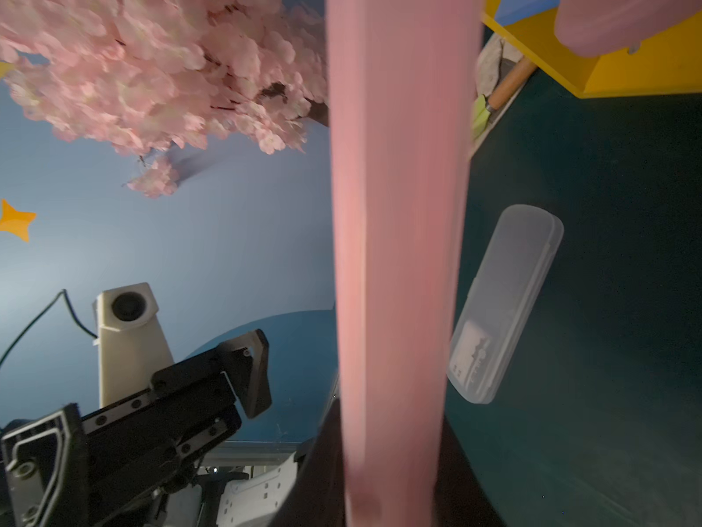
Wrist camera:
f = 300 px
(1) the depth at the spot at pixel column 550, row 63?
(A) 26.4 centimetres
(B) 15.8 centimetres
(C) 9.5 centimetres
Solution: (A)
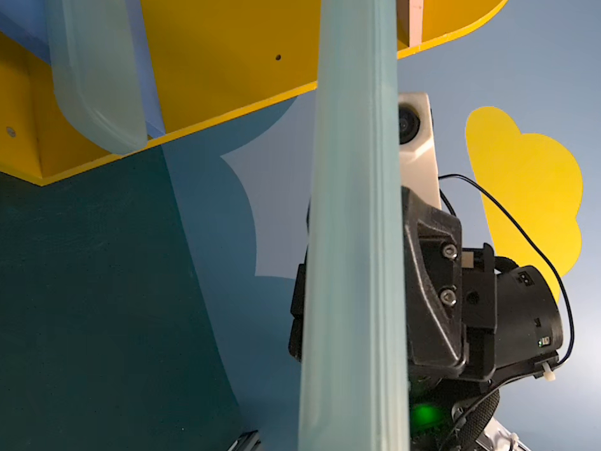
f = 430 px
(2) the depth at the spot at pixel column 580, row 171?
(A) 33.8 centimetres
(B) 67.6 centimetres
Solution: (B)
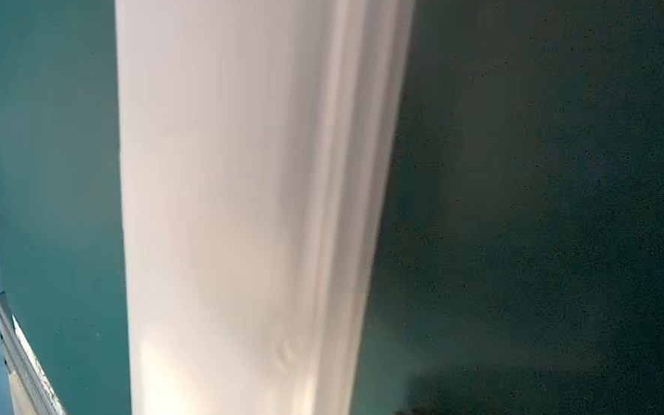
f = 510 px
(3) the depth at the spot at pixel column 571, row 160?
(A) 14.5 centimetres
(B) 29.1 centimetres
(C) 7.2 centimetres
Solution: (C)
